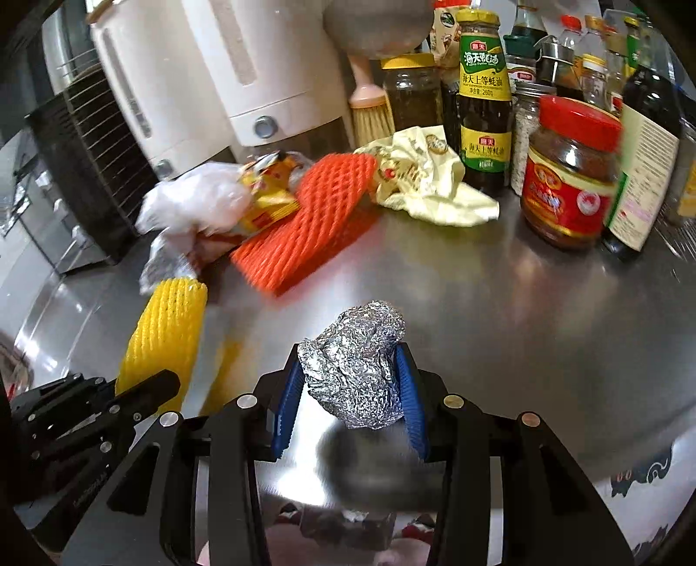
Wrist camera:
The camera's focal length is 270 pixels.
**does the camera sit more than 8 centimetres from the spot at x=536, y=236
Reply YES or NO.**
YES

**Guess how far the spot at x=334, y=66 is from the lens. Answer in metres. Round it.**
0.23 metres from the camera.

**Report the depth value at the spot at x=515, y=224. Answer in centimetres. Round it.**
Roughly 20 centimetres.

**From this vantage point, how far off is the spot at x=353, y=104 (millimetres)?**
The spot at x=353, y=104 sits about 270 millimetres away.

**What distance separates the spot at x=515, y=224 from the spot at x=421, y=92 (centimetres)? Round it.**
Around 16 centimetres, point to point.

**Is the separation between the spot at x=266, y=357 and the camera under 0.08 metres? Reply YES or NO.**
NO

